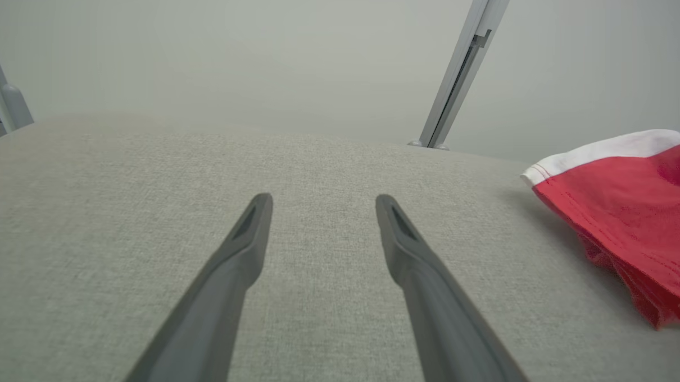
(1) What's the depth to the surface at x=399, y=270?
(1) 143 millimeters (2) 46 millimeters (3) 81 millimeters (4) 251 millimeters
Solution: (3) 81 millimeters
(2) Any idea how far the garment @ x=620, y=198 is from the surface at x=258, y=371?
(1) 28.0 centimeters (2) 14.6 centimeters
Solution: (1) 28.0 centimeters
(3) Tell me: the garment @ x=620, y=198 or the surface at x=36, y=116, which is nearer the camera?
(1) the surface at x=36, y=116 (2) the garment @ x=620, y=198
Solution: (2) the garment @ x=620, y=198
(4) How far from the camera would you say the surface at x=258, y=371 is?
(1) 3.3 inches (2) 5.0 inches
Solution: (2) 5.0 inches
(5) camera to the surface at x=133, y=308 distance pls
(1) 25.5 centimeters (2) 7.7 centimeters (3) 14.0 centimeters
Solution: (3) 14.0 centimeters
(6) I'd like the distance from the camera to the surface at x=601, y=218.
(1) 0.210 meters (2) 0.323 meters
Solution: (1) 0.210 meters
